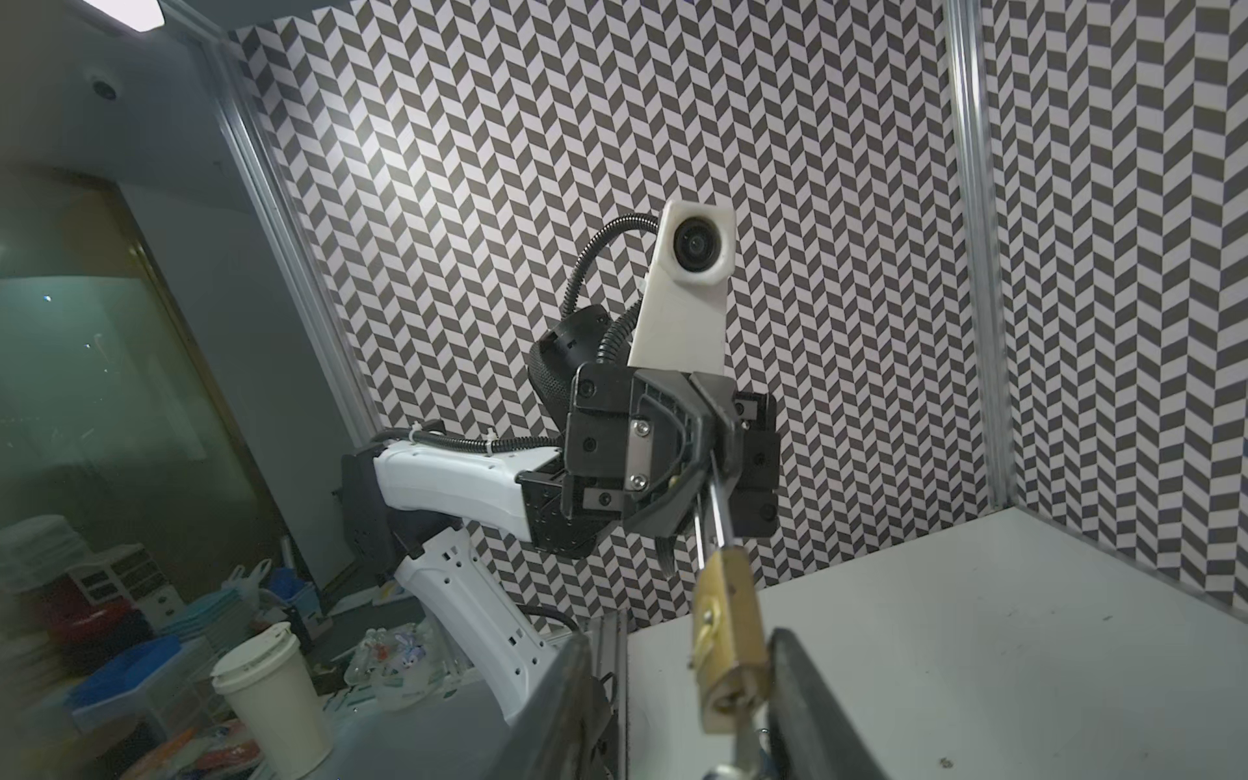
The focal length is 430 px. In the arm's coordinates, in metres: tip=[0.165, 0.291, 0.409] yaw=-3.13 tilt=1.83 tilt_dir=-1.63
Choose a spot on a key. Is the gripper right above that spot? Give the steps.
Key: at (741, 746)
Where the gripper would land: below the image
Gap right in the image ≈ 0.014 m
Gap up in the image ≈ -0.031 m (as if seen from straight overhead; perspective puts the point's pixel above the landing spot)
Image right, in the arm's axes = (cos(yaw), sin(yaw)) = (cos(-3.13), sin(-3.13)) = (-1.000, -0.012)
Image up, in the arm's axes = (-sin(yaw), cos(yaw)) = (0.012, -1.000)
Move = gap right × image right + gap up × image up = 0.014 × (-1.000, -0.012) + (-0.031) × (0.012, -1.000) = (-0.014, 0.031) m
Target = tip + move = (0.165, 0.291) + (-0.014, 0.031) = (0.151, 0.322) m
Length of the move = √((-0.014)² + 0.031²) = 0.034 m
Lined up (within 0.02 m)? 0.034 ≥ 0.02, so no
